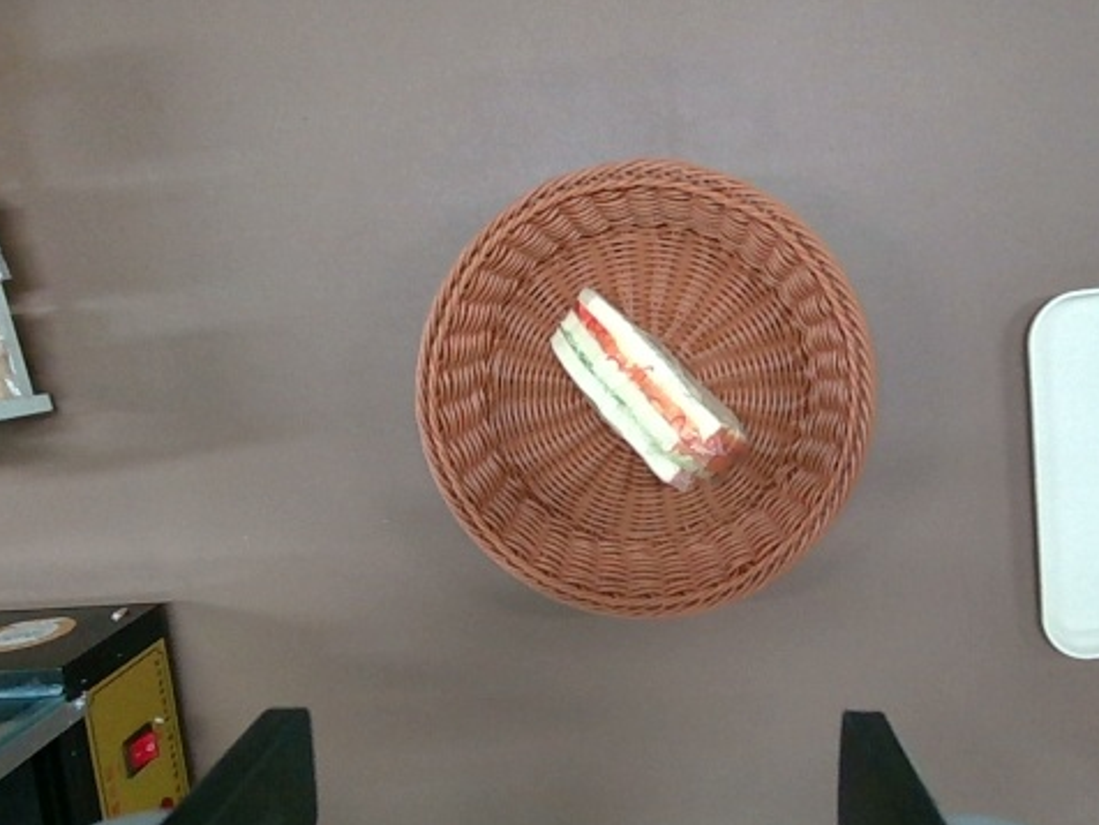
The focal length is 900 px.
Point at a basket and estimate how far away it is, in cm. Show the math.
Pixel: (483, 495)
Edges: (483, 551), (806, 227)
Span in the image = √((806 − 483)² + (551 − 227)²) = 457 px
Actual span ≈ 29.3 cm
Distance from the camera = focal length × actual span ÷ span in the image = 900 × 29.3 ÷ 457 = 57.7 cm
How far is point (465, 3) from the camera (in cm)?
58.7
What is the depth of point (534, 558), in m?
0.600
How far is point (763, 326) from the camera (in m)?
0.604
